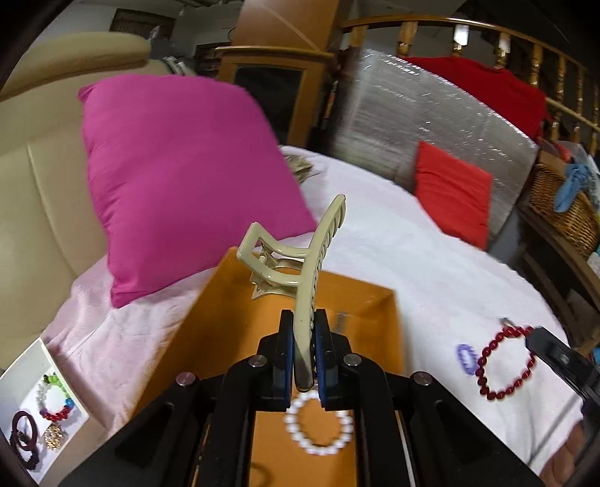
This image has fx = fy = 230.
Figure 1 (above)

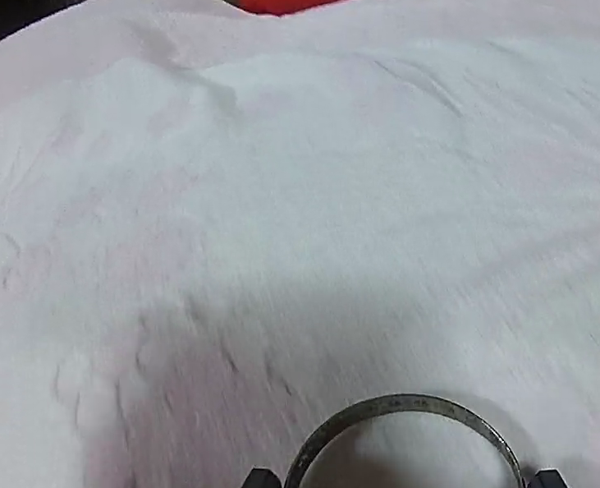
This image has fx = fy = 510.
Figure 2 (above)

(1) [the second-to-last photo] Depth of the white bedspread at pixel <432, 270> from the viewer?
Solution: 43.5 cm from the camera.
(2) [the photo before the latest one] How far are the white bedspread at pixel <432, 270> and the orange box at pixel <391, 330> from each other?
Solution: Best guess: 28.5 cm.
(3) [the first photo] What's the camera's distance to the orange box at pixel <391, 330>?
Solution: Maybe 22.5 cm.
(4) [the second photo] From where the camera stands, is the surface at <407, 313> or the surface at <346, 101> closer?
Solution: The closer one is the surface at <407, 313>.
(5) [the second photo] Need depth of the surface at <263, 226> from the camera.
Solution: Looks like 20.7 cm.
